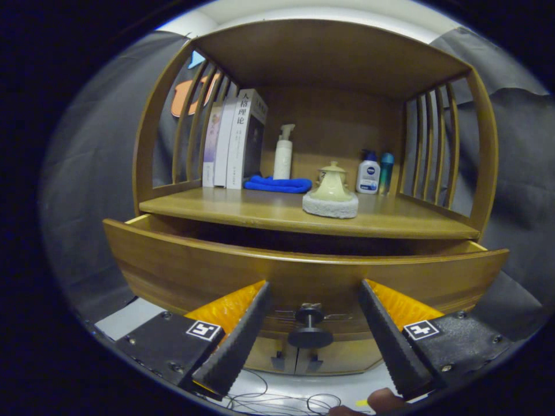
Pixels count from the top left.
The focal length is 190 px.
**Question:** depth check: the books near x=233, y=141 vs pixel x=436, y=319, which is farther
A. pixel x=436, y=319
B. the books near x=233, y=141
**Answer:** B

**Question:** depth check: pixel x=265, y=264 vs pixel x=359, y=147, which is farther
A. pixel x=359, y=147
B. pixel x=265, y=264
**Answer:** A

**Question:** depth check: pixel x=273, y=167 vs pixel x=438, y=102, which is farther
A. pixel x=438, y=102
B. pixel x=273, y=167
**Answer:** B

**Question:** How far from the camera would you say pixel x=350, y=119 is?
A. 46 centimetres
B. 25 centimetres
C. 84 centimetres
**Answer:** A

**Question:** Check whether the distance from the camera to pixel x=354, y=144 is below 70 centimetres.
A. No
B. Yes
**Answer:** B

